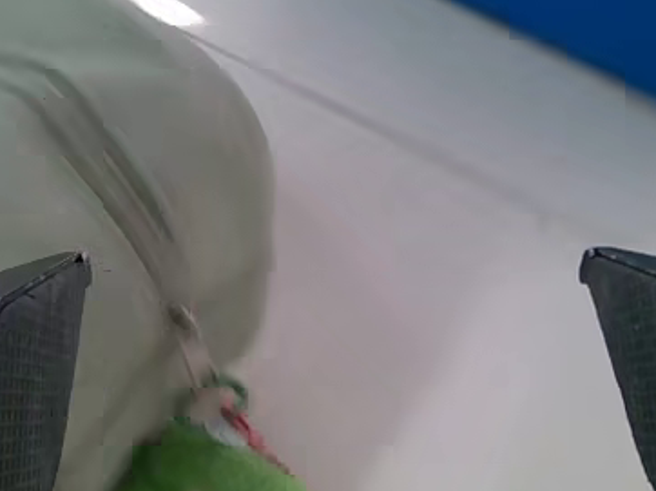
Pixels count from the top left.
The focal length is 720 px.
**Question:** Quick one: how much further out is the spot at pixel <162, 46> than the spot at pixel <55, 444> (millimetres)? A rough figure will do. Return JSON.
**Answer:** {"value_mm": 85}

**Question:** Quick one: how much further out is the spot at pixel <8, 75> than the spot at pixel <40, 413> (millimetres)? A rough figure will do. Return JSON.
**Answer:** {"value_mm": 68}

**Question:** Quick one: how much further out is the spot at pixel <86, 87> than the spot at pixel <60, 316> (millimetres)? A rough figure will do. Return JSON.
**Answer:** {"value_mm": 61}

**Question:** What distance separates the spot at pixel <80, 261> from the camera (millimetres)? A rough figure will do. Return JSON.
**Answer:** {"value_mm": 97}

**Question:** What's the length of the vector from the spot at pixel <80, 261> to the spot at pixel <86, 87> (millimetres)? A rough figure will do. Return JSON.
**Answer:** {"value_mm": 64}

**Question:** How distant is the spot at pixel <55, 444> from the spot at pixel <40, 413> (millimetres)? A rough figure will do. Return JSON.
**Answer:** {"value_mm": 5}

**Question:** distance the spot at pixel <162, 46> and the spot at pixel <8, 75>
In millimetres, please. A rough figure will do. Return JSON.
**Answer:** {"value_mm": 37}

